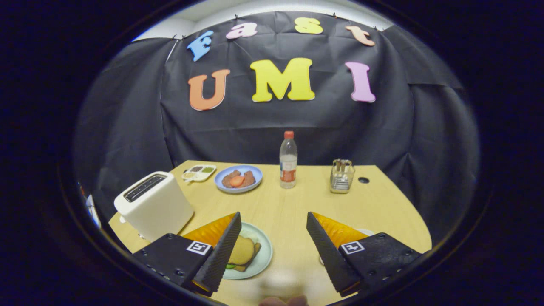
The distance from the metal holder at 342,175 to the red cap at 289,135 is 0.258 meters.
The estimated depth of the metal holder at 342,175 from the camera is 0.459 meters.
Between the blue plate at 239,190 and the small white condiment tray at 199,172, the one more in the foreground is the blue plate.
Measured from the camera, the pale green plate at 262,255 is 0.221 meters away.
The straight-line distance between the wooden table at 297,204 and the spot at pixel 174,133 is 1.041 meters.
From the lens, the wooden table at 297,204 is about 0.421 meters away.
